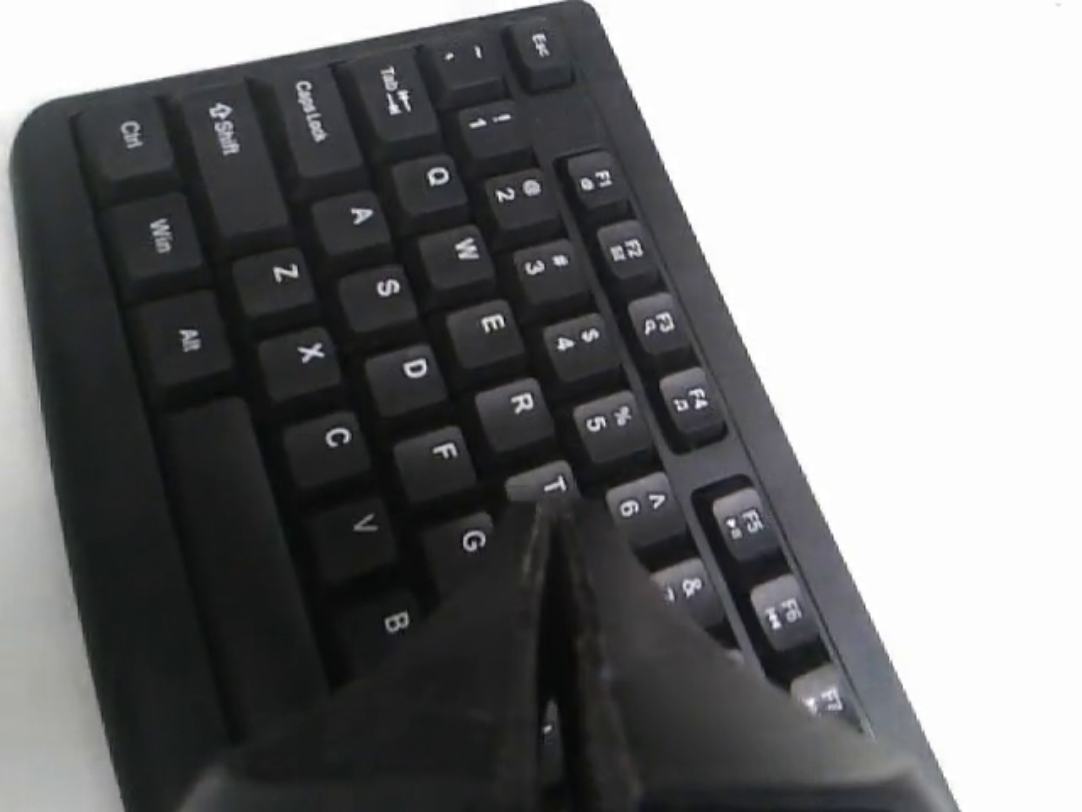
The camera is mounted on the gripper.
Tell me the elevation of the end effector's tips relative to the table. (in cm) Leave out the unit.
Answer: 6.2
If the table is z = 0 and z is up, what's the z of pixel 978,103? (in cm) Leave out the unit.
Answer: 0.0
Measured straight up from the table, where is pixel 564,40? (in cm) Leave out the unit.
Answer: 2.1
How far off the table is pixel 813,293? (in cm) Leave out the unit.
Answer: 0.0
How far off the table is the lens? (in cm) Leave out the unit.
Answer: 18.4
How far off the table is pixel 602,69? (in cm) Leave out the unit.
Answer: 2.0
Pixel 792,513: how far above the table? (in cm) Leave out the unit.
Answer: 2.3
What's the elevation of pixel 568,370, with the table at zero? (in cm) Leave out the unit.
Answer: 2.3
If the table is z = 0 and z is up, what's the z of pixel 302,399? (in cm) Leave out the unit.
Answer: 1.9
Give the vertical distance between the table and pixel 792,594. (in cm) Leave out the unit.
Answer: 2.5
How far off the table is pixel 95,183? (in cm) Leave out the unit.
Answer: 1.5
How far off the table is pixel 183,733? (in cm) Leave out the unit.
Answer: 1.6
